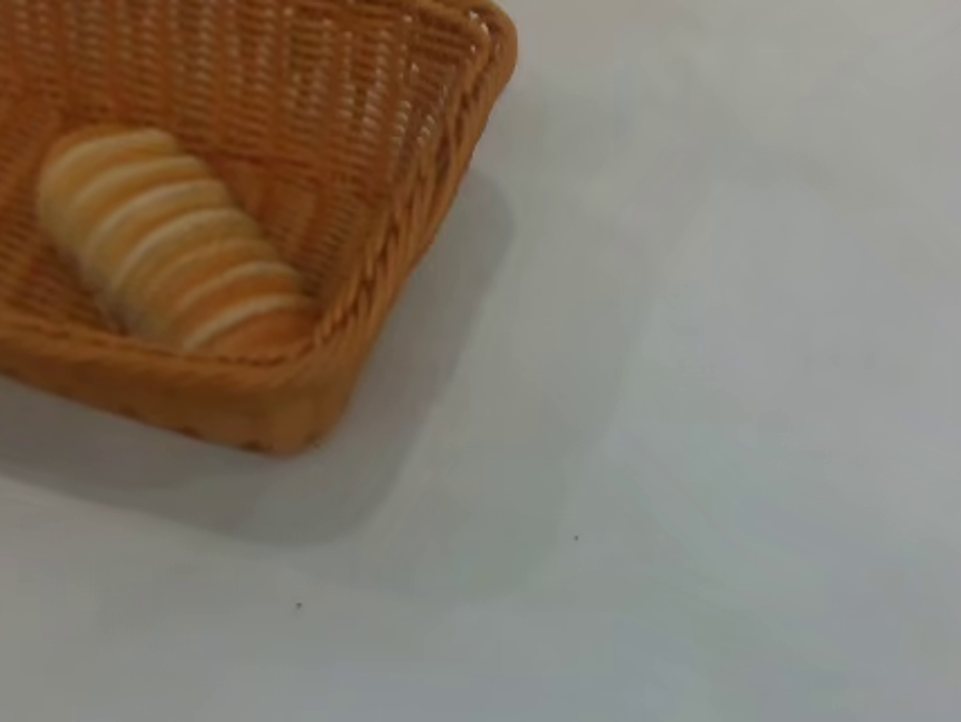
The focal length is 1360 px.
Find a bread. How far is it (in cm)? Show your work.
Location: (144, 218)
Opposite edges: (104, 308), (229, 200)
Apparent size = sqrt((229 - 104)^2 + (308 - 200)^2) = 165 px
Physical size ≈ 6.1 cm
Distance = focal length * physical size / apparent size = 1360 * 6.1 / 165 = 50.3 cm
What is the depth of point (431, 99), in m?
0.525
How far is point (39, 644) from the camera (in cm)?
46.4
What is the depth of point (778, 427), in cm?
52.2
